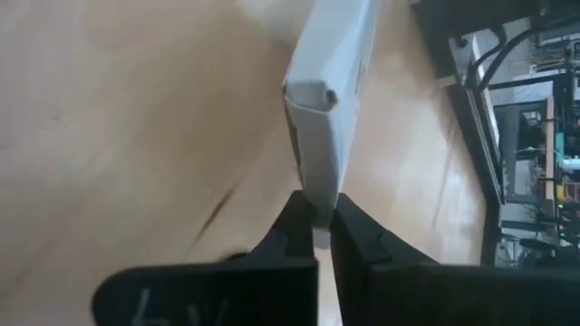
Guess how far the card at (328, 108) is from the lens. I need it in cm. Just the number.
5.9

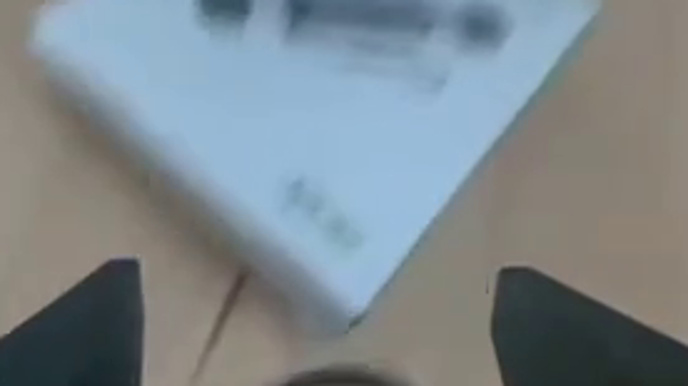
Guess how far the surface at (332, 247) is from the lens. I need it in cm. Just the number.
15.8

